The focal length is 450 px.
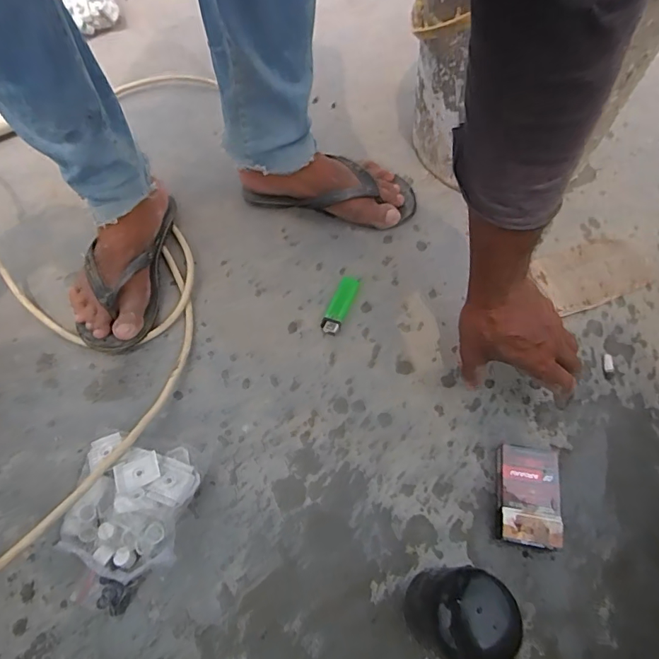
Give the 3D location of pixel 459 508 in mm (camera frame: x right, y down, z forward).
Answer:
(135, 186, 471)

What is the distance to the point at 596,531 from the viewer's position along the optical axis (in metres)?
0.462

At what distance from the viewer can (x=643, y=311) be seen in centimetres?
56.4

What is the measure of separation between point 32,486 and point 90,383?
125mm

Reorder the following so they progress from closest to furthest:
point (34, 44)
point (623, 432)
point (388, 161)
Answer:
point (34, 44)
point (623, 432)
point (388, 161)

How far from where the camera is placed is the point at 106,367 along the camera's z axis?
56.4cm

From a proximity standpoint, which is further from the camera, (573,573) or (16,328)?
(16,328)

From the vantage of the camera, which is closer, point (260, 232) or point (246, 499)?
point (246, 499)

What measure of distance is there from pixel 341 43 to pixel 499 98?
2.189 ft

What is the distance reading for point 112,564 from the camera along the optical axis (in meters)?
0.449

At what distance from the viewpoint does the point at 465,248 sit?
613 mm

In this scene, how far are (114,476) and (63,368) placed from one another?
185 mm

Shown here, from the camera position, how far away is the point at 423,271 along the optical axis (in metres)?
0.605

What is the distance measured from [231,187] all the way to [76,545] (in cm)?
49.5

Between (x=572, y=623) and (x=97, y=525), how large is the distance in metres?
0.463

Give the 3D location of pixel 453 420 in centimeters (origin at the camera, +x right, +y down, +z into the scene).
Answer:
(14.0, 10.3, 51.4)

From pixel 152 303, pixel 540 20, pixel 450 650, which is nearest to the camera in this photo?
pixel 540 20

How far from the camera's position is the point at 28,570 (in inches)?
18.13

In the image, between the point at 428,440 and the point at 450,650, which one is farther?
the point at 428,440

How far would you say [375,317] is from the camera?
57.7 centimetres

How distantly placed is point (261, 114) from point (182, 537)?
47.5 centimetres

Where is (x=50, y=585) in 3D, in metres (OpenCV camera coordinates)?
(-0.278, 0.254, 0.453)

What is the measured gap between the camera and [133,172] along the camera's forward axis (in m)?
0.557
